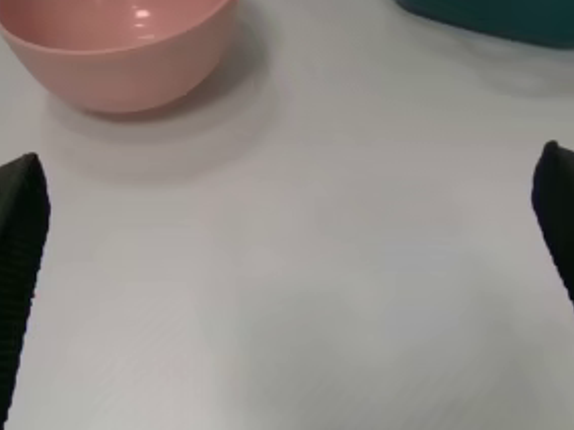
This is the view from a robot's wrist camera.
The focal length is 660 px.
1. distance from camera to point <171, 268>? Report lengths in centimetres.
32.5 centimetres.
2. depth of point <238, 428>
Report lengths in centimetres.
27.0 centimetres.
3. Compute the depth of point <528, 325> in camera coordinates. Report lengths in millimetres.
302 millimetres.
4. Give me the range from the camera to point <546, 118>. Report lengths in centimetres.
39.5 centimetres.
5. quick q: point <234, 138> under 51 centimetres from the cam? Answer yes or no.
Yes.
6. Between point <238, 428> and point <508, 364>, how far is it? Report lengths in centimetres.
11.9 centimetres.
